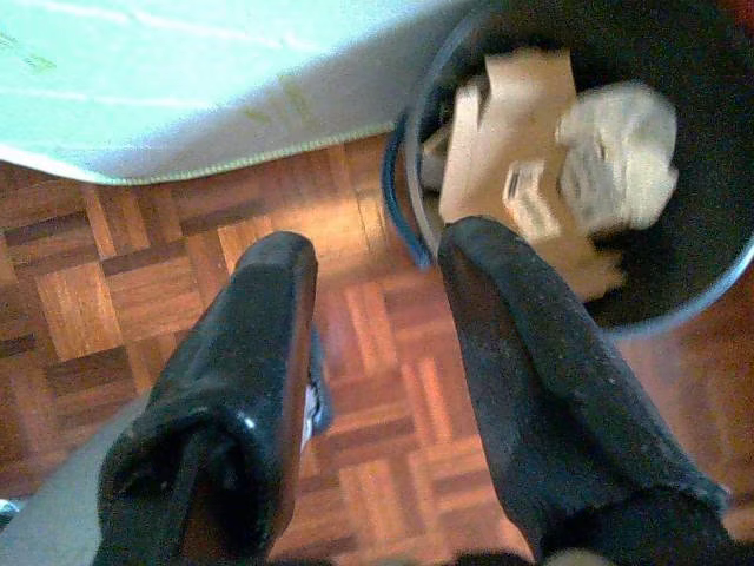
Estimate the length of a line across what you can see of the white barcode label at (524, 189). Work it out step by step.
Actual span ≈ 9.0 cm
Opposite edges: (518, 162), (537, 240)
Span in the image = sqrt((537 - 518)^2 + (240 - 162)^2) = 80 px
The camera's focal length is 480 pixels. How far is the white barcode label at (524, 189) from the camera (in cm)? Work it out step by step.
Depth = focal length * actual span / span in the image = 480 * 9.0 / 80 = 54.0 cm
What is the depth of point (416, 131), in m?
0.378
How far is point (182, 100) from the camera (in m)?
0.422
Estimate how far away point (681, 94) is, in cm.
45.8
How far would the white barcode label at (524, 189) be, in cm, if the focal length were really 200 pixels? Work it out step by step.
Depth = focal length * actual span / span in the image = 200 * 9.0 / 80 = 22.5 cm
